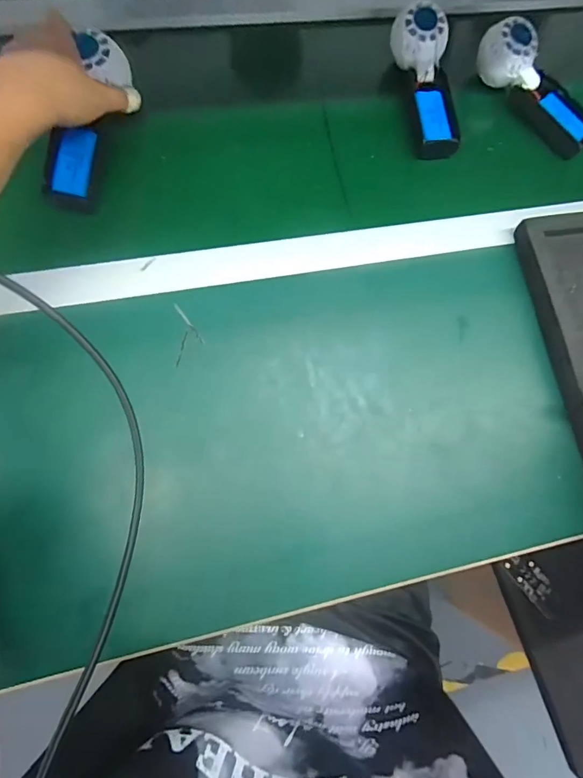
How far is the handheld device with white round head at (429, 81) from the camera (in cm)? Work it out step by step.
Endpoints: (415, 2), (431, 159)
True span: about 17.9 cm
Span in the image = sqrt((431 - 415)^2 + (159 - 2)^2) = 158 px
Focal length: about 410 px
Depth = focal length * true span / span in the image = 410 * 17.9 / 158 = 46.4 cm
